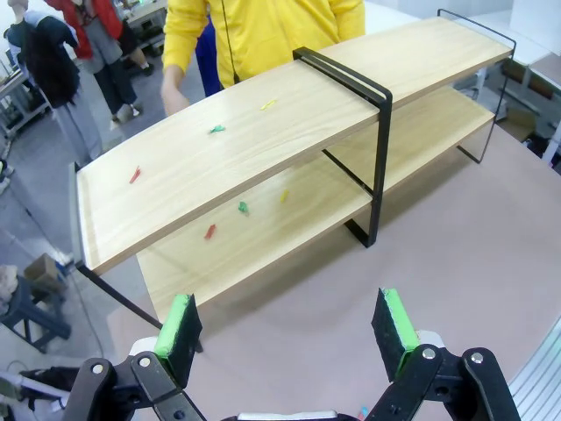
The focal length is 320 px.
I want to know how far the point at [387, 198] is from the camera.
28.0 inches, roughly.
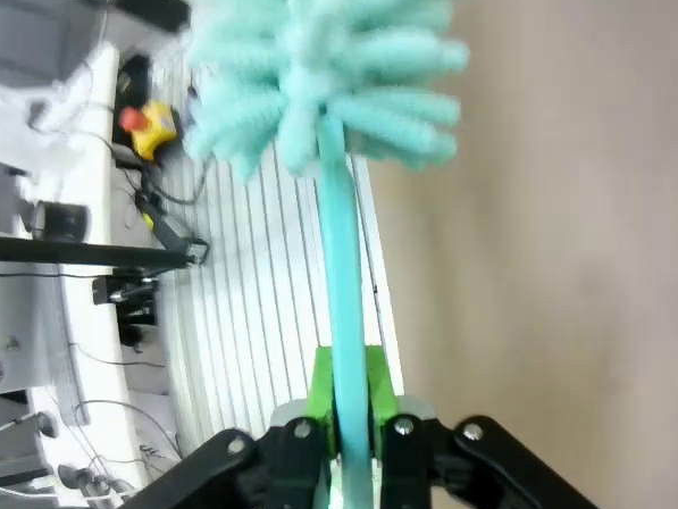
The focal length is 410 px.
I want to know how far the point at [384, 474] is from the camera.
3.2 inches, roughly.
